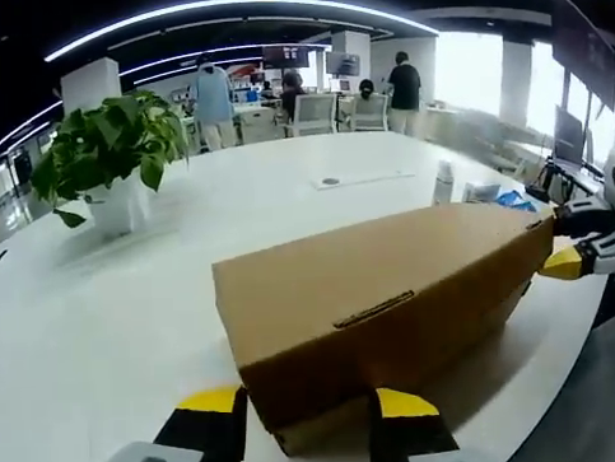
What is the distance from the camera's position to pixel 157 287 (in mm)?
335

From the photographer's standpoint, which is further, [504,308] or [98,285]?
[98,285]

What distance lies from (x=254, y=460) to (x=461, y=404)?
0.190m

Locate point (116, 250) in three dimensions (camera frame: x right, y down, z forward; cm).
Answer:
(-37.4, 2.5, 42.9)

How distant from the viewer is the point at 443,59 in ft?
12.976

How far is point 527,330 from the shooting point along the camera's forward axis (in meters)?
0.235

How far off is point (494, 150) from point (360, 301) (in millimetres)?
3192

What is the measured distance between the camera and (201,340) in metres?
0.258

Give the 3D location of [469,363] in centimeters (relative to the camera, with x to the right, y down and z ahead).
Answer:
(16.8, 13.0, 21.4)

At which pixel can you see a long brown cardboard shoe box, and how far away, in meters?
(373, 278), 0.126 meters

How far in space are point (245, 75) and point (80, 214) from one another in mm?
6281

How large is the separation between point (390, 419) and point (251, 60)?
281.99 inches

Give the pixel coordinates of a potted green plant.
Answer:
(106, 150)

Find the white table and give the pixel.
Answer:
[80,341]

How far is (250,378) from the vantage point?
8.3 cm

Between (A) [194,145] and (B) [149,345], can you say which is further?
(A) [194,145]

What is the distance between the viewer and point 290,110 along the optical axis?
256.5 cm

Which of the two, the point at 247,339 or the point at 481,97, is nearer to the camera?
the point at 247,339

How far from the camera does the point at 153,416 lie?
0.175 metres

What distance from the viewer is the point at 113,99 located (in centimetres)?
34.1
